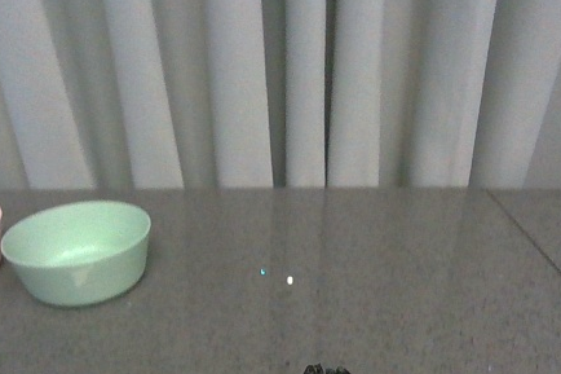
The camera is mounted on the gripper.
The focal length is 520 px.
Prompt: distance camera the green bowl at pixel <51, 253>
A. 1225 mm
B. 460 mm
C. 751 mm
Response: B. 460 mm

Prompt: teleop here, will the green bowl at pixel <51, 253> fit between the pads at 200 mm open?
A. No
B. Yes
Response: B. Yes

